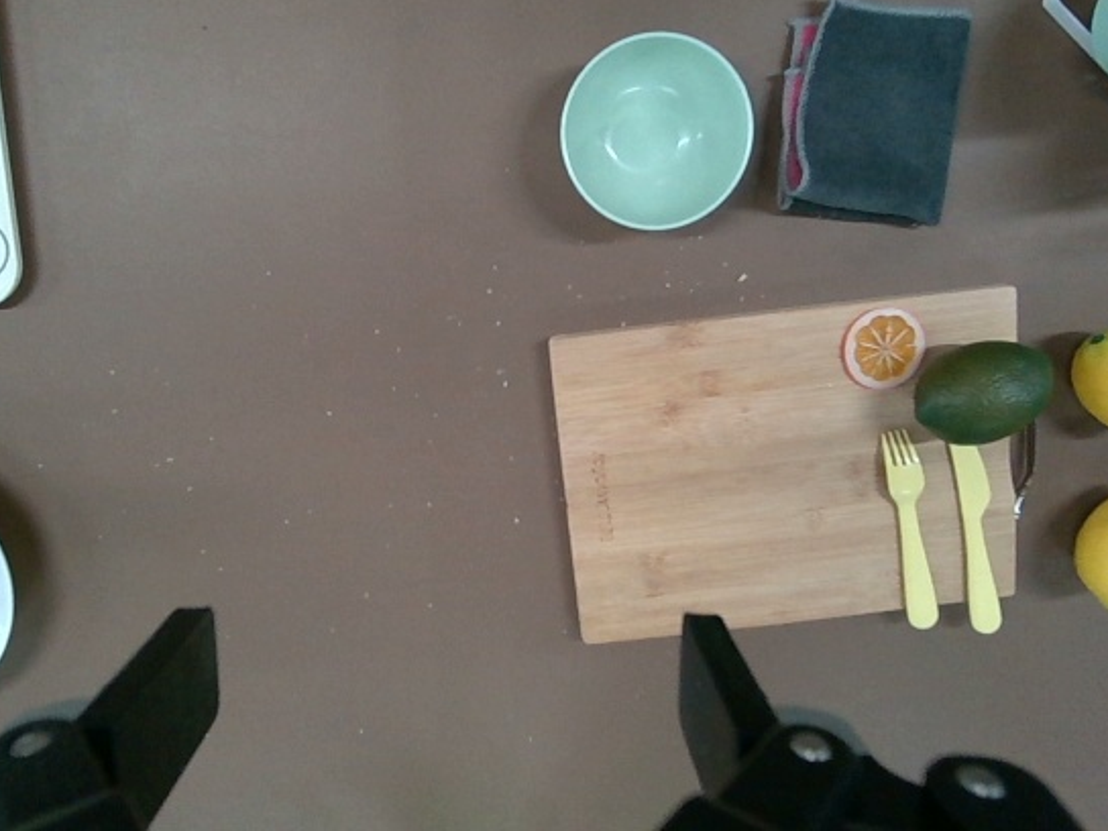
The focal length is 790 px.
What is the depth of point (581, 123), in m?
0.515
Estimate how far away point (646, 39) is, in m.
0.487
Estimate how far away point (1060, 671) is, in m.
0.611
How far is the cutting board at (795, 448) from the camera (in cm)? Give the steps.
Actual span ~ 23.6 cm
Opposite edges: (781, 311), (814, 617)
Apparent span = sqrt((814 - 781)**2 + (617 - 311)**2) = 308 px
Depth = focal length * actual span / apparent span = 790 * 23.6 / 308 = 60.5 cm
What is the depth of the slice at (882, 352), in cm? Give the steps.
Actual span ~ 5.7 cm
Opposite edges: (882, 308), (882, 388)
Apparent span = 388 - 308 = 80 px
Depth = focal length * actual span / apparent span = 790 * 5.7 / 80 = 56.3 cm
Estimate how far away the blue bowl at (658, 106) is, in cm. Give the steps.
Actual span ~ 12.1 cm
Opposite edges: (656, 33), (656, 229)
Apparent span = 229 - 33 = 196 px
Depth = focal length * actual span / apparent span = 790 * 12.1 / 196 = 48.8 cm
